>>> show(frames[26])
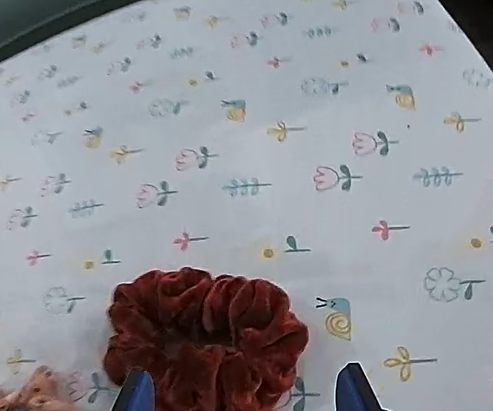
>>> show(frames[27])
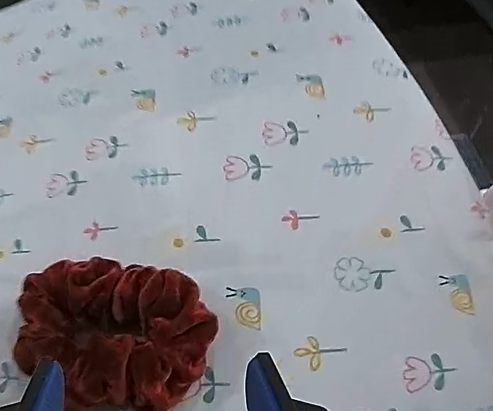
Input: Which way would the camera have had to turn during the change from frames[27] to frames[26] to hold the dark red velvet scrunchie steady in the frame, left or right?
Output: right
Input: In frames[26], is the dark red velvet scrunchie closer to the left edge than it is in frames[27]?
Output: no
